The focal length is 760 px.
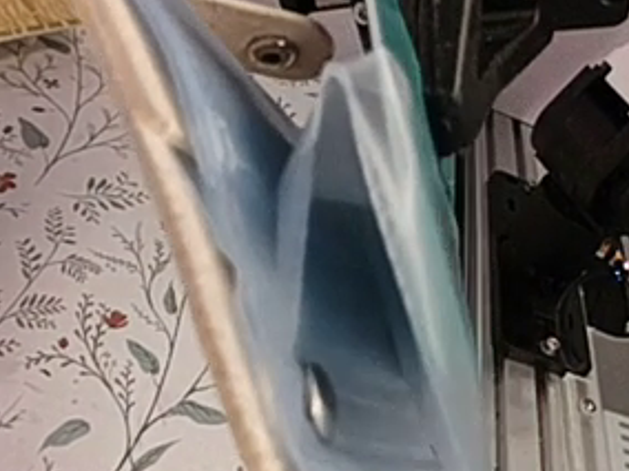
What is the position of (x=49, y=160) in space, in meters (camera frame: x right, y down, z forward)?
(-0.165, -0.045, 0.448)

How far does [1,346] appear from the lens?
34.4 centimetres

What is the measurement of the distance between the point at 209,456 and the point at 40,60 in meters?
0.323

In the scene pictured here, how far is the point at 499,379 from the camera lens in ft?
1.455

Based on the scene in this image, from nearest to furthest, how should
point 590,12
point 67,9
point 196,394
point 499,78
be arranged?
point 499,78
point 590,12
point 196,394
point 67,9

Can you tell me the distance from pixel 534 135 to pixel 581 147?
39 millimetres

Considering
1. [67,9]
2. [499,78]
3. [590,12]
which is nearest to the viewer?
[499,78]

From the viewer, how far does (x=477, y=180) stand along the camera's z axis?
1.955 feet

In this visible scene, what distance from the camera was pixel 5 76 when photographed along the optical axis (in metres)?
0.488

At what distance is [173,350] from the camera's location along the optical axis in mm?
380

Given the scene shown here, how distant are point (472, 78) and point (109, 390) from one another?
10.96 inches

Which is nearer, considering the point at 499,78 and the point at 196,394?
the point at 499,78

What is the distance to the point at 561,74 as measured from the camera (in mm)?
669

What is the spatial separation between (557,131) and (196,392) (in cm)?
27.0

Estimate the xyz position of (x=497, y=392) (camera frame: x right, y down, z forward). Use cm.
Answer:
(10.8, 9.5, 43.7)

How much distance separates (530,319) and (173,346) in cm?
23.0

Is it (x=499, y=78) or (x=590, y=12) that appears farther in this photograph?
(x=590, y=12)

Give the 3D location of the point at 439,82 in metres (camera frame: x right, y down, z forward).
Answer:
(0.020, -0.025, 0.118)

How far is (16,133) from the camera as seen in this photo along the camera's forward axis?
1.486 feet

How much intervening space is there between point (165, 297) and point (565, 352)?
0.825 ft

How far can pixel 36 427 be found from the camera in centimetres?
32.0

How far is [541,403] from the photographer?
440 mm
